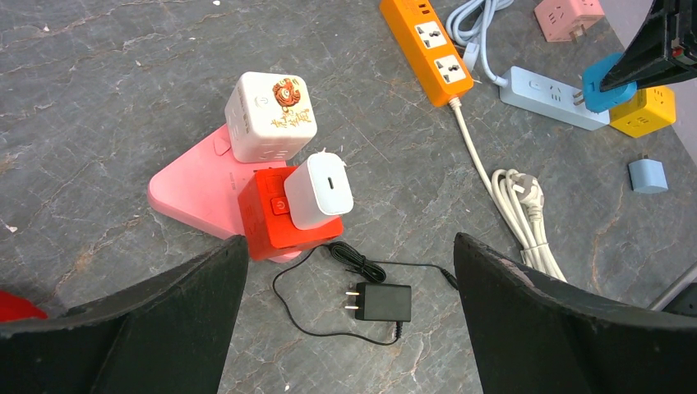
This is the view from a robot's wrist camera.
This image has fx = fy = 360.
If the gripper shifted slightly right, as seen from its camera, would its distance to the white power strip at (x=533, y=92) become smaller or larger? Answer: Smaller
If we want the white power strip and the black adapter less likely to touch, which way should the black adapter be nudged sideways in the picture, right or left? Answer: Left
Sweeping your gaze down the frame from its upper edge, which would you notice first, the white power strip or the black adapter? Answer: The white power strip
